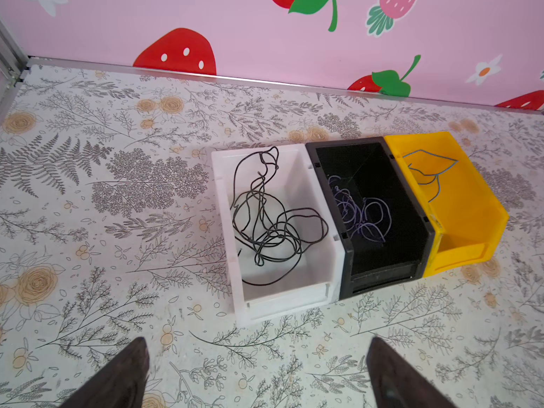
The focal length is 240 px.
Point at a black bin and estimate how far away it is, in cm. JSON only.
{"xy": [381, 275], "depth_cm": 28.8}
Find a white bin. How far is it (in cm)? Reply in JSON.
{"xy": [282, 302], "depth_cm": 25.7}
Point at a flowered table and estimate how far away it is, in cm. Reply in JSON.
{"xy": [77, 177], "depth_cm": 32.5}
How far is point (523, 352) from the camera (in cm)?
31.3
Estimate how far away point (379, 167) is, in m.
0.334
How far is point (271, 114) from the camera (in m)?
0.432
